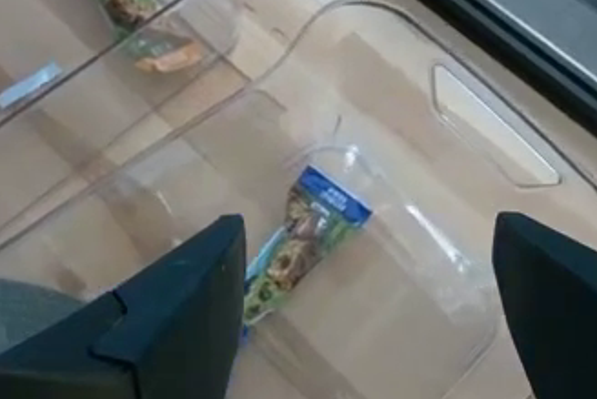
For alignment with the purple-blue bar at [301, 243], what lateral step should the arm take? I'd say 2.5 cm left.
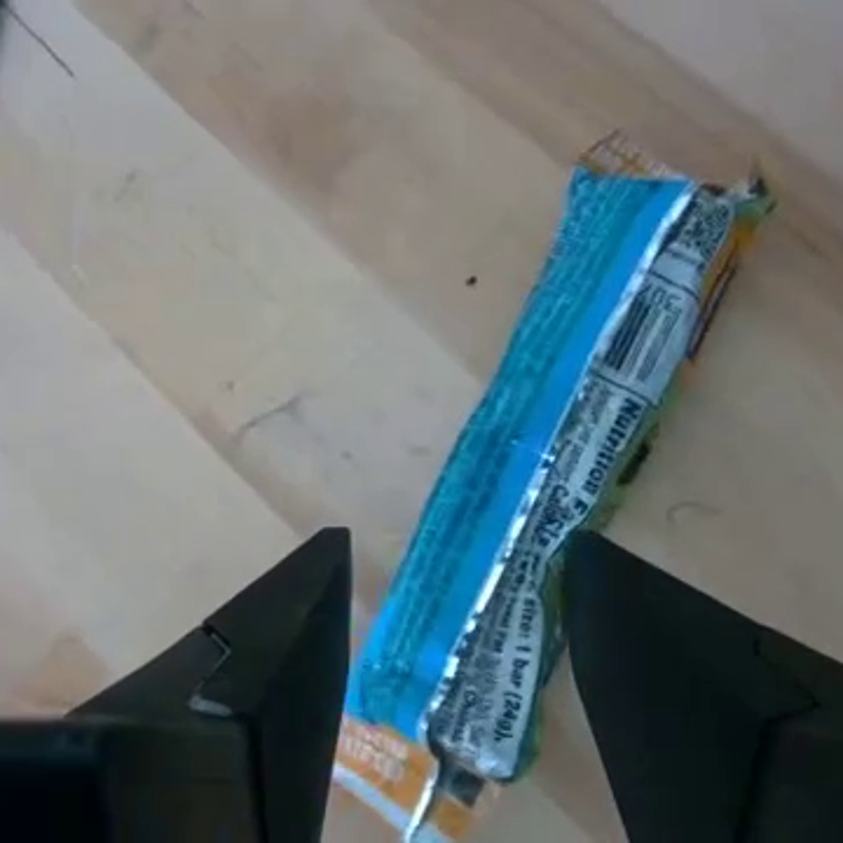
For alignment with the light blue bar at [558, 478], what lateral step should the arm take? I'd say 1.8 cm right.
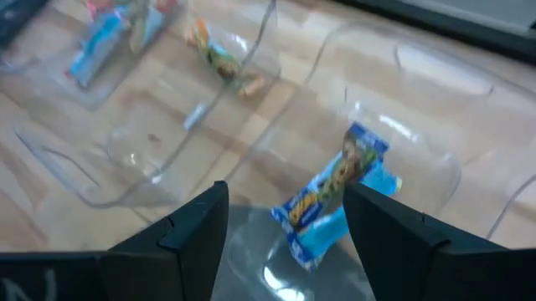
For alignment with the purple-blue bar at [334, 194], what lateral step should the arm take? I'd say 5.4 cm right.
